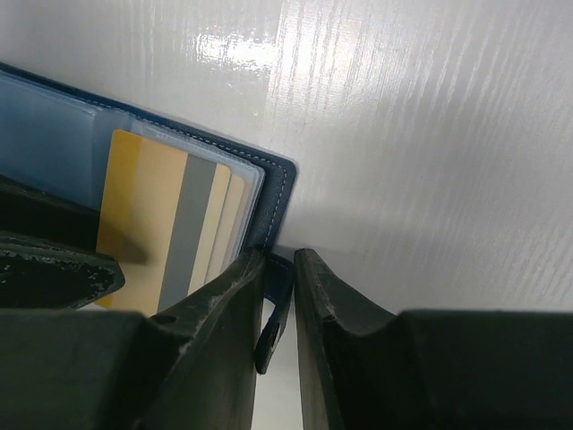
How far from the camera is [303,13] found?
127 mm

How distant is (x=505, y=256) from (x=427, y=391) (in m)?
0.127

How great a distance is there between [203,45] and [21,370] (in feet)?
0.443

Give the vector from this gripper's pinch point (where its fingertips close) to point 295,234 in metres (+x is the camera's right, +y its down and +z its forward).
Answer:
(0.007, -0.009, 0.000)

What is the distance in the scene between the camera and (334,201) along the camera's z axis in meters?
0.142

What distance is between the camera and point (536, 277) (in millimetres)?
132

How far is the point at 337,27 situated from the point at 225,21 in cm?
4.3

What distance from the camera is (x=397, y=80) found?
12.6 cm

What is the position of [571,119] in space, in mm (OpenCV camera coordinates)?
(97, -31, 117)

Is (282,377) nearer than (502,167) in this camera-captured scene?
No

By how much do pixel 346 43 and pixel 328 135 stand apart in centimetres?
3.3

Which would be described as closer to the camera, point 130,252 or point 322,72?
point 322,72

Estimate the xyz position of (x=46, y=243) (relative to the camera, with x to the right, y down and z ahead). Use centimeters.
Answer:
(-8.5, 1.1, 12.4)

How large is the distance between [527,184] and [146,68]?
0.155 m

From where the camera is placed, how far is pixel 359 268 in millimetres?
147

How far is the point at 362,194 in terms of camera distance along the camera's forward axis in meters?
0.139

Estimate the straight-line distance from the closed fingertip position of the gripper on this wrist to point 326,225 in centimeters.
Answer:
2.4

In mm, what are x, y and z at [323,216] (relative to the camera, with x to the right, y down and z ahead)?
(16, 2, 145)

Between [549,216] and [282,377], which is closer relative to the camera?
[549,216]

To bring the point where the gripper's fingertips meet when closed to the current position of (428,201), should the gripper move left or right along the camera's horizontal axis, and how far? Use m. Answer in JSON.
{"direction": "right", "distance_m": 0.058}

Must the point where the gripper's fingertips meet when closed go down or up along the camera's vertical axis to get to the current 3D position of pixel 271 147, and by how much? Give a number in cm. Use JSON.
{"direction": "up", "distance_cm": 4.5}

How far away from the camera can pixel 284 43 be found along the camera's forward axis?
0.431 feet

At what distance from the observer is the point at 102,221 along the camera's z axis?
0.157 meters

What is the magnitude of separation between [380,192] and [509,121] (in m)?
0.050

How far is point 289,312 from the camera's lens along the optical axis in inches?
6.36
